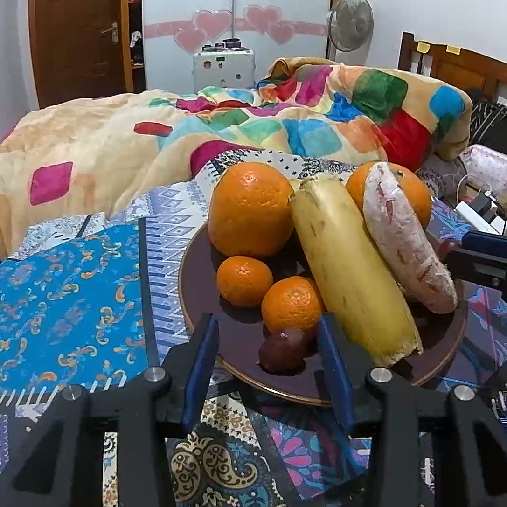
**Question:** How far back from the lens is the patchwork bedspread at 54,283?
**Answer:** 188 mm.

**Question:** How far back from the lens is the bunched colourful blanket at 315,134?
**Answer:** 550 mm.

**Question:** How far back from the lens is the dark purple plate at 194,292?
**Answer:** 168 mm.

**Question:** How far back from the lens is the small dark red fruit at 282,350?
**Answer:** 130 mm.

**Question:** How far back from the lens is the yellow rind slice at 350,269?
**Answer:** 126 mm.

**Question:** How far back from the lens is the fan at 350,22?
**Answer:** 1279 mm.

